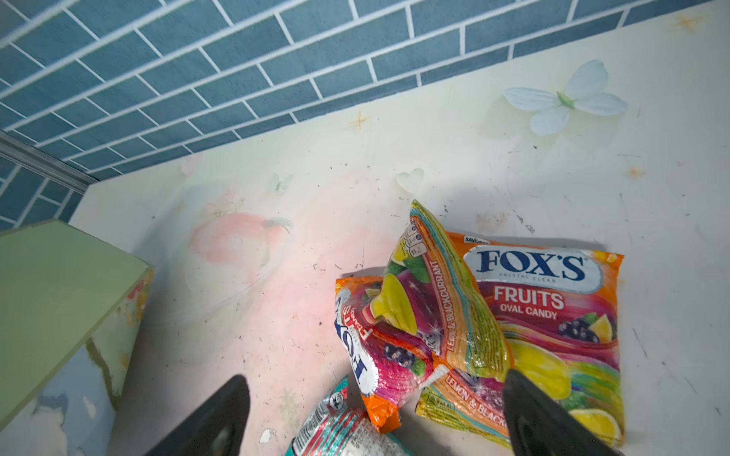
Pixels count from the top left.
Suppose the image is rotated 180 degrees. Which of the multicolour packet at (338,431) or the fruit-print snack packet at (548,290) would end up nearer the bottom edge?
the fruit-print snack packet

If you extend the line from the fruit-print snack packet at (548,290) through the multicolour packet at (338,431) beyond the multicolour packet at (338,431), does it keep heading left or right horizontally?
left

Moving the center of a region of interest from the multicolour packet at (338,431) over to the fruit-print snack packet at (548,290), is the horizontal move to the left or right?
right

